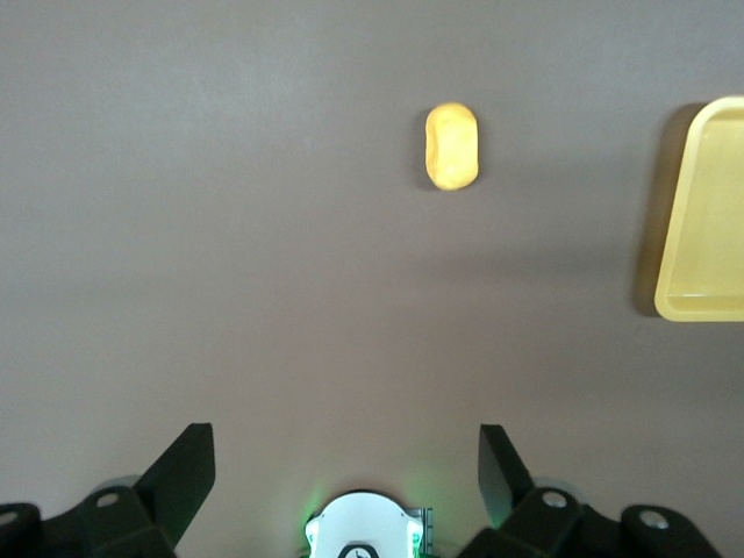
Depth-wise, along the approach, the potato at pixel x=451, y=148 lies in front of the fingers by 317 millimetres.
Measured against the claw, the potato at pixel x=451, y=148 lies right.
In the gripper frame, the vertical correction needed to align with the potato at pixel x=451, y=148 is 175 millimetres up.
